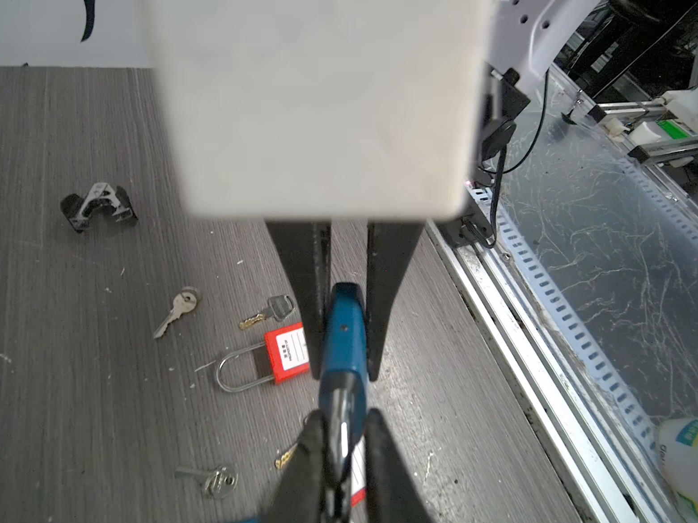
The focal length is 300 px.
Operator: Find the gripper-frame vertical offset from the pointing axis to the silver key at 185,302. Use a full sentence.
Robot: The up/down move of the end effector in its own frame that lines it up with the silver key at 185,302 is 6.5 cm down.
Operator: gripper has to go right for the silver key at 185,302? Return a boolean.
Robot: False
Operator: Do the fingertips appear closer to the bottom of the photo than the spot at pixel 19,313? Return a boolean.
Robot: True.
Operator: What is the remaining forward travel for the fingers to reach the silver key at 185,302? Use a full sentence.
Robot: Only counting the approach direction, the silver key at 185,302 is forward of the fingertip plane by 15.9 cm.
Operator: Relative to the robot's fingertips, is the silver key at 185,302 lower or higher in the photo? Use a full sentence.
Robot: In the photo, the silver key at 185,302 appears higher than the robot's fingertips.
